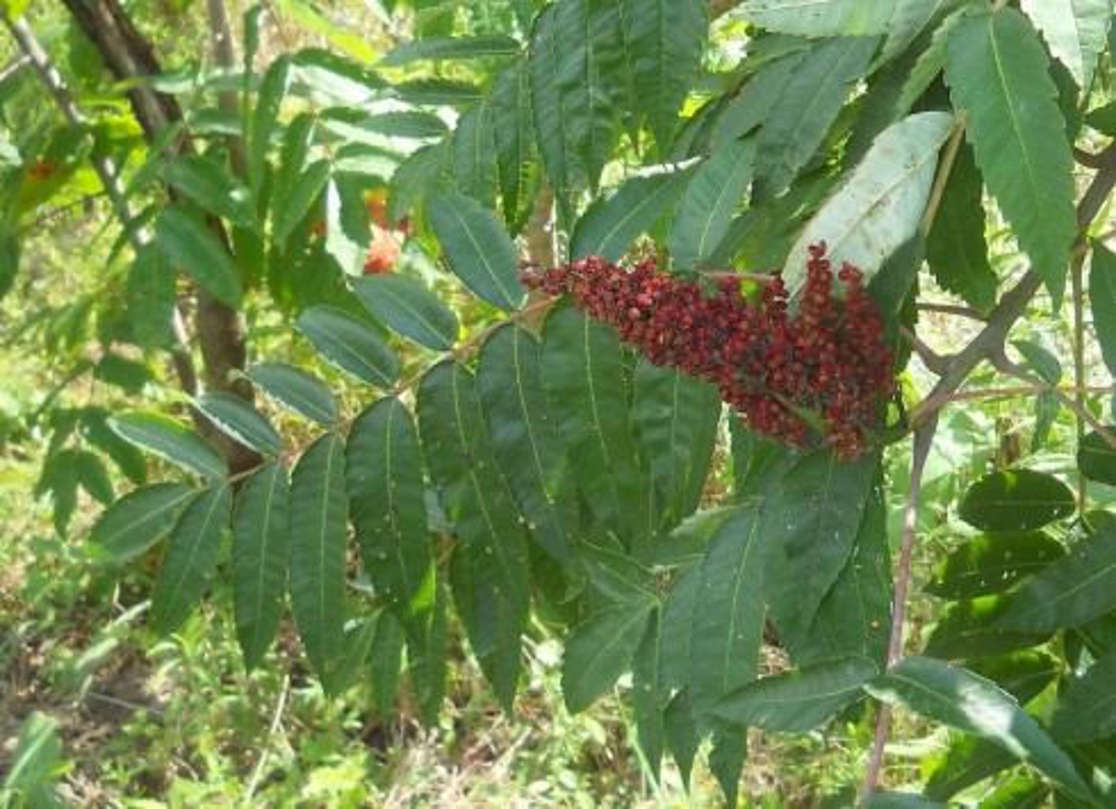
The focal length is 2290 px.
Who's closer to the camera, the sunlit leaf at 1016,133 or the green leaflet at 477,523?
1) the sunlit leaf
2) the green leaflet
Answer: 1
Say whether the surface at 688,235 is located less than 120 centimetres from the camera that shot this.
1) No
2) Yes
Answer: 2
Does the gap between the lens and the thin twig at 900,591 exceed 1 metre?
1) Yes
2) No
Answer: 2
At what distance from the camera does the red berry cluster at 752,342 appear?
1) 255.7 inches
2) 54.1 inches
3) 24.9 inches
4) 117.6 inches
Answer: 3
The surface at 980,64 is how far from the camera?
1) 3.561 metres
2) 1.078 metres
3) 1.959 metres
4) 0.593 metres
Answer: 4
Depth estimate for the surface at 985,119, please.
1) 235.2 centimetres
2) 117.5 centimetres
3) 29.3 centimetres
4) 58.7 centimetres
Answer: 4
